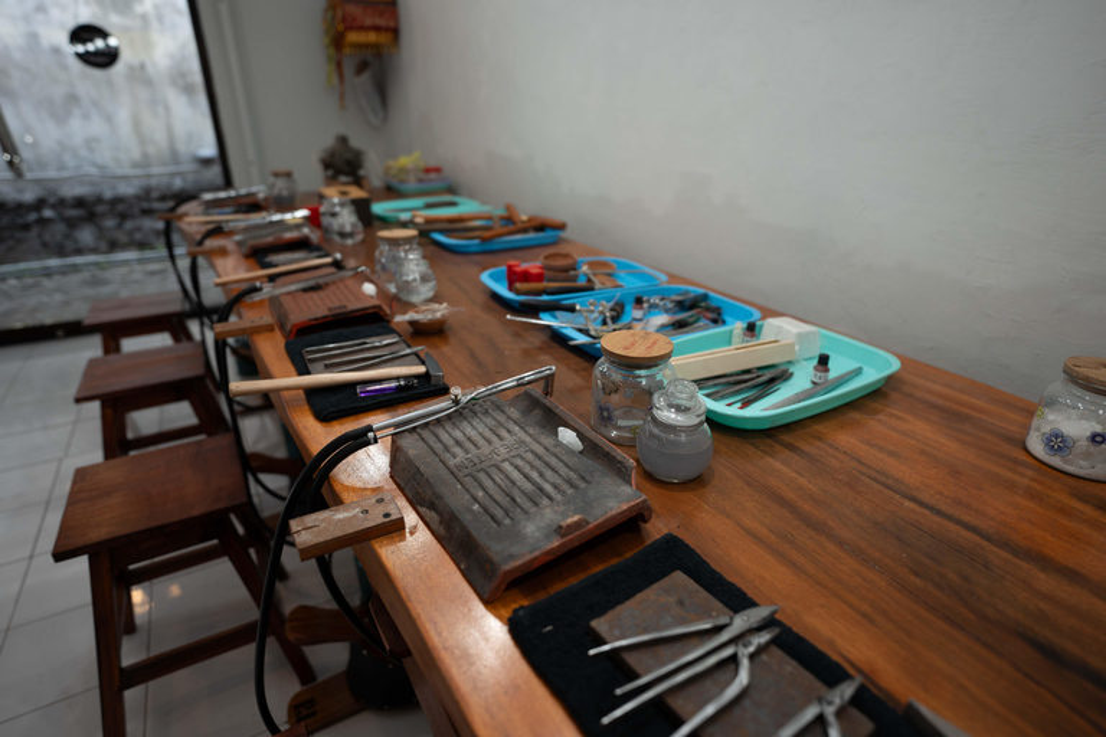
What distance separates the black cloth mat at <347, 393> from the turquoise tray at <801, 379> in cm?
62.6 centimeters

What distance separates the metal tool at <700, 668> from the wooden stick at <321, 380> in cm?
57.0 centimeters

Give me the longest visible dimension of the wooden stick at <321, 380>. Answer in cm.
24.2 centimeters

What depth would a depth sensor at the camera report for the black cloth mat at <347, 393> in cm?
85.0 centimeters

the depth at the metal tool at <700, 668> in cm?
50.0 centimeters

Let's figure out how wide the metal tool at <700, 668> is. Answer in cm.
4.0 centimeters

what depth is the wooden stick at <321, 380> at
Answer in cm.
83.8 centimeters

